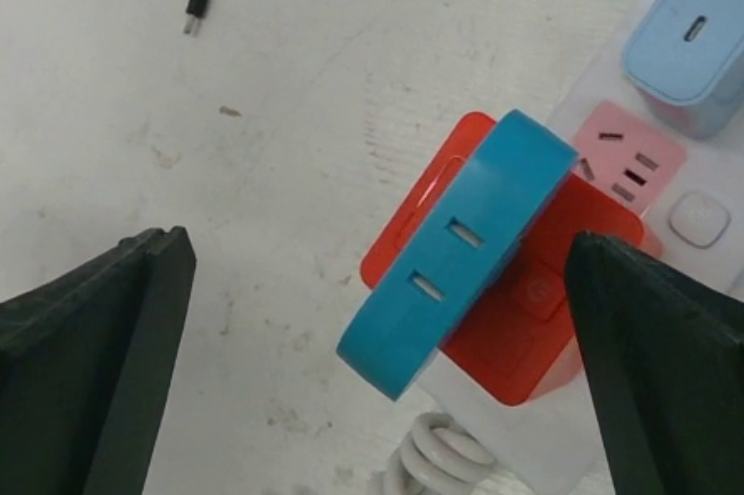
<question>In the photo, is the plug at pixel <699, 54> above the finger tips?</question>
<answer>Yes.</answer>
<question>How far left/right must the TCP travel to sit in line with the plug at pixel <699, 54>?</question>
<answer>Right 9 cm.</answer>
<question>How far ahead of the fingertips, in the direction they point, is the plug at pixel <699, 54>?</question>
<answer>7 cm.</answer>
